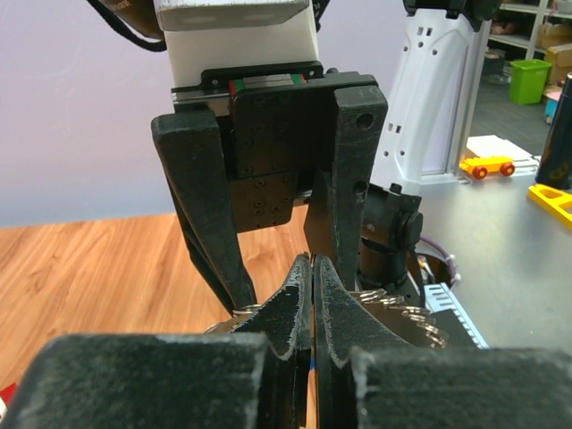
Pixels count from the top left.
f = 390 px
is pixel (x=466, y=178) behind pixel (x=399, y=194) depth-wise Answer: yes
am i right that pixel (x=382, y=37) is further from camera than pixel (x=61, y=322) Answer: yes
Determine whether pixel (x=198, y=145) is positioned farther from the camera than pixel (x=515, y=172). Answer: no
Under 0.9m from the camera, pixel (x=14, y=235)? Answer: yes
